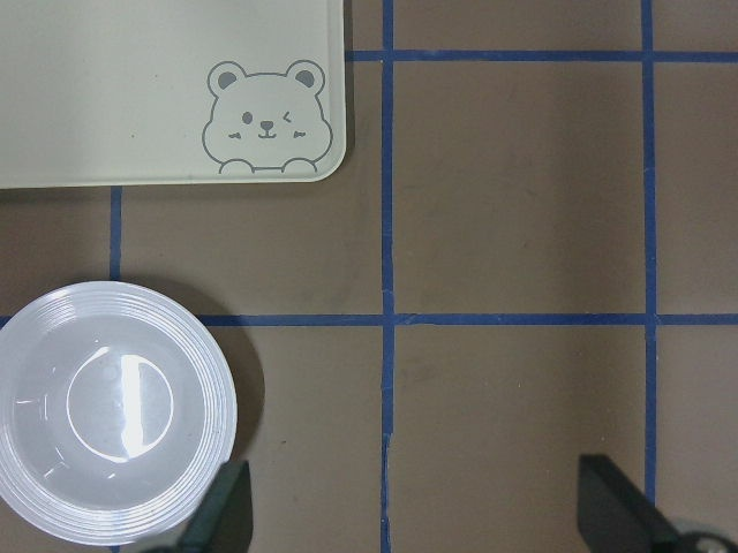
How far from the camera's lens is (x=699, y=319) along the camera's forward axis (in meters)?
0.489

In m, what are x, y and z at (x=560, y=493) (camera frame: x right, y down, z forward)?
(0.172, 0.198, 0.487)

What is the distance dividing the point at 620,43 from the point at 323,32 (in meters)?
0.273

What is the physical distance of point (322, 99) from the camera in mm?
485

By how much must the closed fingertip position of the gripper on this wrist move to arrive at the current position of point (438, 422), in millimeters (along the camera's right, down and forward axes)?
(49, 75, 327)

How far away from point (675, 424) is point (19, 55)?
686 mm

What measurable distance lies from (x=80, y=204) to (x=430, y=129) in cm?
32.6

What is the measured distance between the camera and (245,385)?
486 mm

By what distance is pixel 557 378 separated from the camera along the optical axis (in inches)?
19.21

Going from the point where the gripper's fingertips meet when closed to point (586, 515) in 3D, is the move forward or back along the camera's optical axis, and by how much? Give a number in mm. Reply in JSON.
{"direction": "back", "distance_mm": 18}

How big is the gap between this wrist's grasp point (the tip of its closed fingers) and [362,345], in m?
0.328

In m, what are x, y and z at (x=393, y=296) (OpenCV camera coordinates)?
(0.020, 0.018, 0.488)

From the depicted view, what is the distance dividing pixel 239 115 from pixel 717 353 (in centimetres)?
48.7

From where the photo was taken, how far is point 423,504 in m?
0.486

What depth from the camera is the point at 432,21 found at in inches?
19.30

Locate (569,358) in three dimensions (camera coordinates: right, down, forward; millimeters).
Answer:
(180, 75, 488)

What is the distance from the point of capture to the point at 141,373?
48.0 cm

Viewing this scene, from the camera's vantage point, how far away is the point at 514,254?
489 mm

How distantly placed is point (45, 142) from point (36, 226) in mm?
77

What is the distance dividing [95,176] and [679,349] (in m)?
0.554

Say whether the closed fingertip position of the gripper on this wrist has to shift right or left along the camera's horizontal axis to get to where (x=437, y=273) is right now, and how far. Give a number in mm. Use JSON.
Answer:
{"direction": "right", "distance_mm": 48}

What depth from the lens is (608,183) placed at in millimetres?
490
